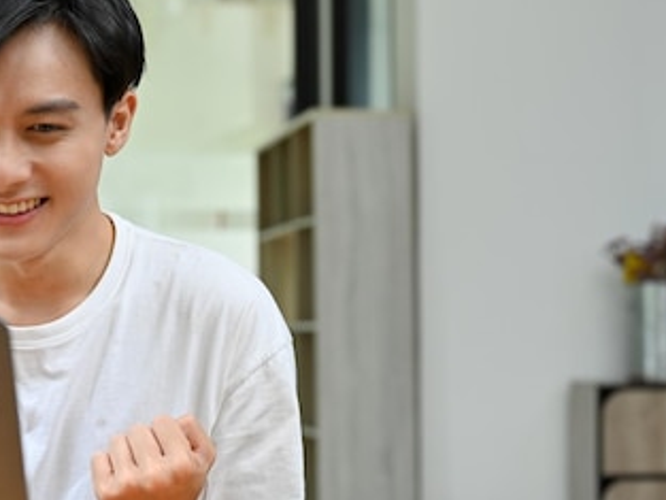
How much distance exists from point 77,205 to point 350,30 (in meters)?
4.78

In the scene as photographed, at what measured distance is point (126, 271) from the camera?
178 cm

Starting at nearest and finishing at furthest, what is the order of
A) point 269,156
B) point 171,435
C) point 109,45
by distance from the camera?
point 171,435 < point 109,45 < point 269,156

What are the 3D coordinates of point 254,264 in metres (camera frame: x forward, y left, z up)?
(6.40, 0.28, -0.05)

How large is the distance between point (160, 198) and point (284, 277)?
667mm

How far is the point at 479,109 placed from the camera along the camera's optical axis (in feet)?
17.4

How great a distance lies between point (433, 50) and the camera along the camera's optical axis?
17.4 feet

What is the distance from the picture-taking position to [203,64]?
6439 millimetres

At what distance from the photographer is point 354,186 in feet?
17.4

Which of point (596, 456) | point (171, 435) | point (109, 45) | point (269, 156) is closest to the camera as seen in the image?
point (171, 435)

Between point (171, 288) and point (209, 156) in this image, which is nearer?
point (171, 288)

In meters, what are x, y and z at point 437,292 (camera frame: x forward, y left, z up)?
(5.27, -0.30, -0.12)

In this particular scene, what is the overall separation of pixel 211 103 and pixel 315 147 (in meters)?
1.25

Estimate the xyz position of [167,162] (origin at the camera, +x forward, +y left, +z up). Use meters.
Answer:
(6.38, 0.58, 0.31)

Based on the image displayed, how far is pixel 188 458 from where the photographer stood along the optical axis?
130 cm

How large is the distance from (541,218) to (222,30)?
1.69m

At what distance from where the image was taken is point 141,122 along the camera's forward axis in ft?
20.8

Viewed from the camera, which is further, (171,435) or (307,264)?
(307,264)

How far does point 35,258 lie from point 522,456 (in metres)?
3.69

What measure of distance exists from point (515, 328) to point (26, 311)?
3633 millimetres

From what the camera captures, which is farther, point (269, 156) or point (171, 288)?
point (269, 156)

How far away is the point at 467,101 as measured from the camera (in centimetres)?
530

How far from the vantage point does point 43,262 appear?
5.75 ft
